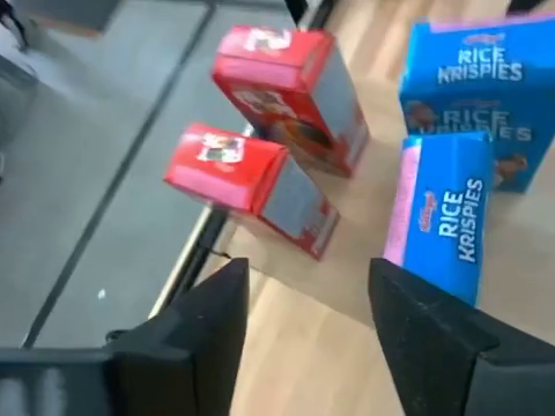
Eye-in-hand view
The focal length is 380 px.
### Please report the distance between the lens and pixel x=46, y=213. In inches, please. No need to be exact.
roughly 78 in

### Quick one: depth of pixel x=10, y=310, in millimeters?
roughly 1841 mm

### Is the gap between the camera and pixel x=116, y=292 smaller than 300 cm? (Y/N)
Y

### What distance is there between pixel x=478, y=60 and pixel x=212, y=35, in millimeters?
roughly 1936 mm

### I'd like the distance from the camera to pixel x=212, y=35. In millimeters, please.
roughly 1884 mm

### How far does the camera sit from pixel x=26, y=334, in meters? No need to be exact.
roughly 1.75 m

